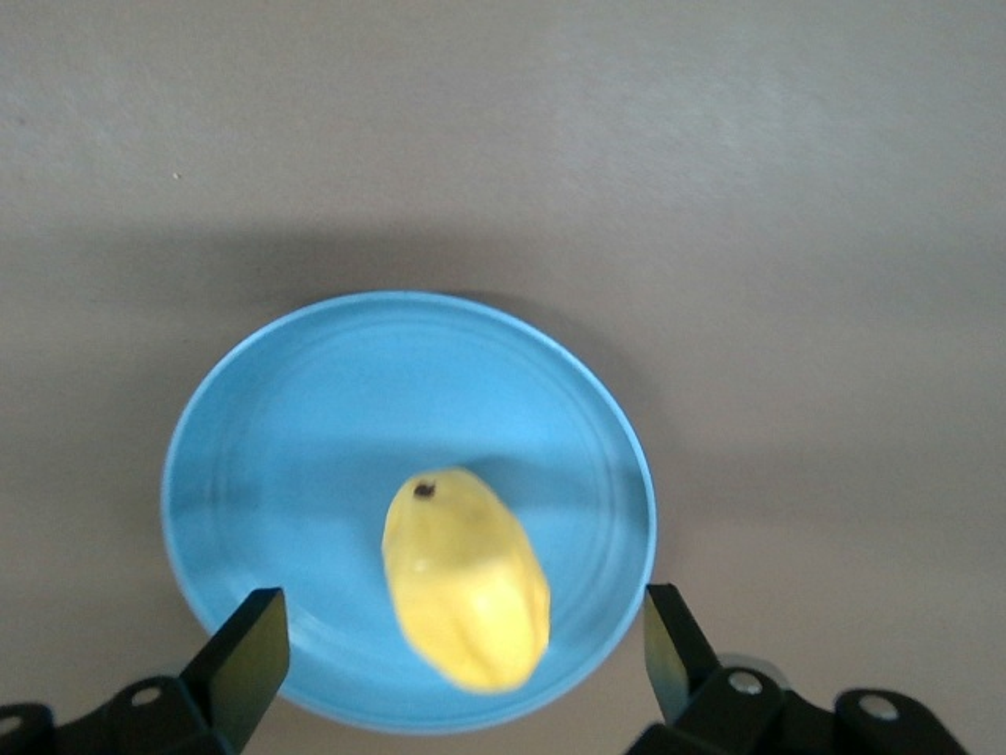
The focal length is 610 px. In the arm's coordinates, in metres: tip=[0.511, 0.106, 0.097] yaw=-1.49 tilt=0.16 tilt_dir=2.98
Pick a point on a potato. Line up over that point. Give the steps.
Potato: pixel (466, 576)
Spot straight below the gripper: (482, 497)
Error right in the image ≈ -0.005 m
Error up in the image ≈ -0.021 m
Image right, in the arm's axes = (cos(yaw), sin(yaw)) = (cos(-1.49), sin(-1.49)) = (0.081, -0.997)
Image up, in the arm's axes = (-sin(yaw), cos(yaw)) = (0.997, 0.081)
Move = error right * image right + error up * image up = -0.005 * (0.081, -0.997) + (-0.021) * (0.997, 0.081) = (-0.021, 0.003) m
New position = tip + move = (0.511, 0.106) + (-0.021, 0.003) = (0.490, 0.109) m
Length of the move = sqrt((-0.021)^2 + 0.003^2) = 0.021 m
Already lined up (within 0.02 m)? 0.021 >= 0.02, so no
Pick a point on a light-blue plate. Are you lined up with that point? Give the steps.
Light-blue plate: pixel (268, 471)
Spot straight below the gripper: (482, 497)
Error right in the image ≈ -0.092 m
Error up in the image ≈ -0.004 m
Image right, in the arm's axes = (cos(yaw), sin(yaw)) = (cos(-1.49), sin(-1.49)) = (0.081, -0.997)
Image up, in the arm's axes = (-sin(yaw), cos(yaw)) = (0.997, 0.081)
Move = error right * image right + error up * image up = -0.092 * (0.081, -0.997) + (-0.004) * (0.997, 0.081) = (-0.011, 0.091) m
New position = tip + move = (0.511, 0.106) + (-0.011, 0.091) = (0.500, 0.197) m
Length of the move = sqrt((-0.011)^2 + 0.091^2) = 0.092 m
Lined up (within 0.02 m)? 0.092 >= 0.02, so no
